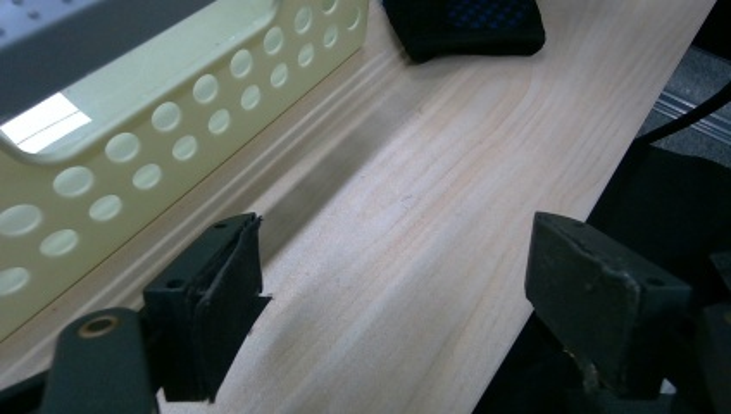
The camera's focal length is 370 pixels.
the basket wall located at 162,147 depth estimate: 118 millimeters.
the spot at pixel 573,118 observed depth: 169 millimeters.
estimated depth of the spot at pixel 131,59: 176 millimeters.
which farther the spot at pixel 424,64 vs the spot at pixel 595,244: The spot at pixel 424,64.
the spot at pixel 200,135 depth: 128 millimeters.
